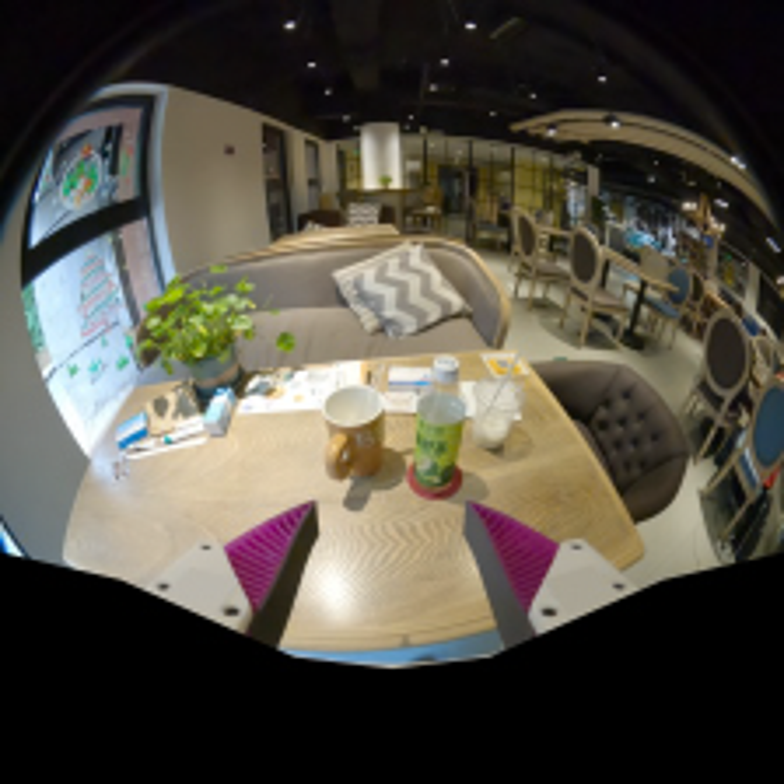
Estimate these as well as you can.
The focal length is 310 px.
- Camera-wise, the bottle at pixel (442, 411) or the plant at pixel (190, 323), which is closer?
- It looks like the bottle is nearer.
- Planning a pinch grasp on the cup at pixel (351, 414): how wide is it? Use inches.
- Close to 2.9 in.
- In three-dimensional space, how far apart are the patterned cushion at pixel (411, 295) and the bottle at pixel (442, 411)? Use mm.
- I'd say 1038 mm.
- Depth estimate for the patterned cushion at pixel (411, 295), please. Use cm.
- Close to 130.5 cm.
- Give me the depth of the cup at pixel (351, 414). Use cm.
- 47.1 cm.
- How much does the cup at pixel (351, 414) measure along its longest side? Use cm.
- Around 13.4 cm, longest side.
